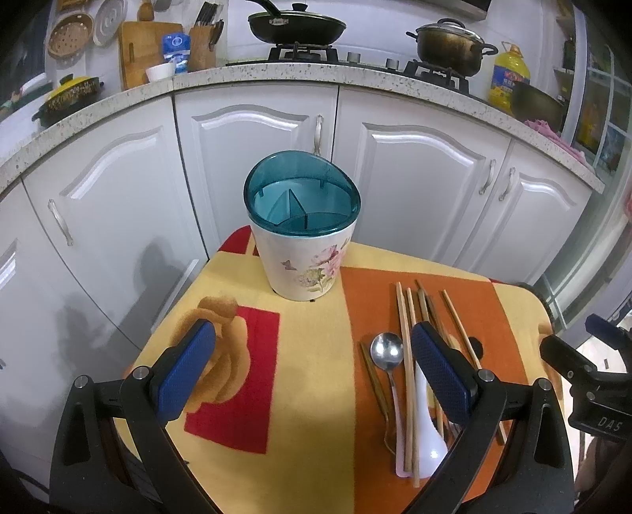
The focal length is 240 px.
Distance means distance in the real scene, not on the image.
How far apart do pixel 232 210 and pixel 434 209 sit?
23.81 inches

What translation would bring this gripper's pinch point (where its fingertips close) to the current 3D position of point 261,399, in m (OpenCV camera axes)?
(-0.050, 0.103, 0.076)

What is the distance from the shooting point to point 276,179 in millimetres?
274

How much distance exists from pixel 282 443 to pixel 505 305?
370 mm

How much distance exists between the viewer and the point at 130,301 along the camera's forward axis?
1.680 feet

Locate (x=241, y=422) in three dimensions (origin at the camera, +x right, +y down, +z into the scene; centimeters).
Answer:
(-6.8, 15.6, 18.6)

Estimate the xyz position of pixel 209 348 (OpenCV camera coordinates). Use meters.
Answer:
(-0.048, 0.042, 0.100)

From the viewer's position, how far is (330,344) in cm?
25.6

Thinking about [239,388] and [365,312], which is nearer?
[239,388]

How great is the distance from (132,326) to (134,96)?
0.585 m

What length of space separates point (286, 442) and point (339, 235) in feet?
0.665

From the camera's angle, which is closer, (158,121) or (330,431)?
(330,431)

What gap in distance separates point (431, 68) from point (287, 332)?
82.6 cm

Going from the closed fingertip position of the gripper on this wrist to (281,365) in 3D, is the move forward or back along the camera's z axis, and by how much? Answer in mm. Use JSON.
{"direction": "forward", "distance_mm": 104}

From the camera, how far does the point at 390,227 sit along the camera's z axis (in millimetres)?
669

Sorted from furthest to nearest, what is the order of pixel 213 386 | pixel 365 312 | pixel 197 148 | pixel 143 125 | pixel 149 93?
1. pixel 197 148
2. pixel 143 125
3. pixel 149 93
4. pixel 365 312
5. pixel 213 386

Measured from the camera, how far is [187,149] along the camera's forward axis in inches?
23.60

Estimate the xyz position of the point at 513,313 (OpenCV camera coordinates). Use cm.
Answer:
(32.2, 8.8, 28.4)

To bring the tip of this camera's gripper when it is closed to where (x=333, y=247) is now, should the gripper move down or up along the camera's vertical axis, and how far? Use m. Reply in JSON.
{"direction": "up", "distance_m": 0.045}

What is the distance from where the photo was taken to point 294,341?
0.257 m

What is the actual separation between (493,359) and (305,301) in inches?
10.44

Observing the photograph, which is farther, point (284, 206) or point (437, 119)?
point (437, 119)

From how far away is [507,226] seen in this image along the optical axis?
557 millimetres

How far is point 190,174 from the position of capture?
0.662 m

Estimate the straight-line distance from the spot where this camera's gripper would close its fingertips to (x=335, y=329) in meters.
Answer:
0.149

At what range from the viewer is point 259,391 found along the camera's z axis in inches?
8.33

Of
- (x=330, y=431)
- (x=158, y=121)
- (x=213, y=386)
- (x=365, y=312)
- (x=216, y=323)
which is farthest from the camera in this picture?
(x=158, y=121)
